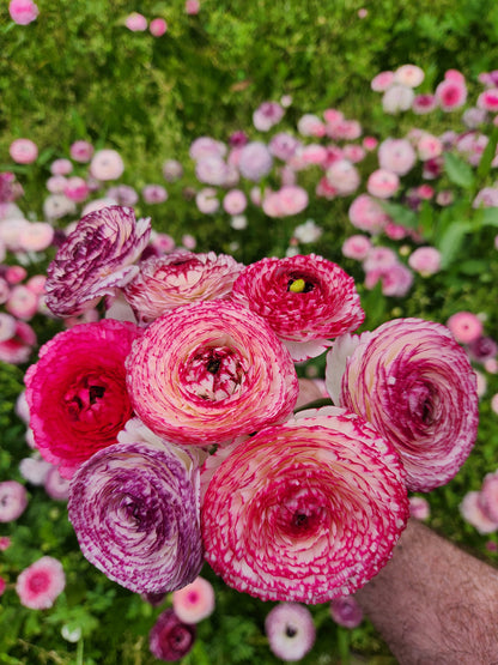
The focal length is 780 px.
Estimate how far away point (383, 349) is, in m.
0.359
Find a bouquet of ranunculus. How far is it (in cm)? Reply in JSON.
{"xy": [234, 418], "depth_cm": 32.8}
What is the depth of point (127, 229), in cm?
39.2
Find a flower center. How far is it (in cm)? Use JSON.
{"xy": [216, 373], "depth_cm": 35.7}
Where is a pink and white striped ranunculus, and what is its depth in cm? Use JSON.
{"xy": [304, 508], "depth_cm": 34.1}
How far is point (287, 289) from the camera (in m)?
0.376
